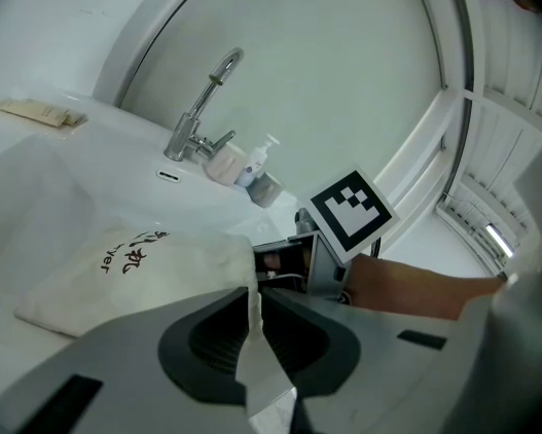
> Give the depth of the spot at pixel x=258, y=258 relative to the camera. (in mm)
134 millimetres
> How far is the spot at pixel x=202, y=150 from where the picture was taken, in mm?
323 millimetres
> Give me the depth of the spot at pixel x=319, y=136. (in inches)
27.0 inches
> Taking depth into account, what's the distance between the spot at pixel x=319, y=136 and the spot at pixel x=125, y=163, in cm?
75.3 centimetres
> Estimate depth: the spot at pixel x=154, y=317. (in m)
0.052 metres
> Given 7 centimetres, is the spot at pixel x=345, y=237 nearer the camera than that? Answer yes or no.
No
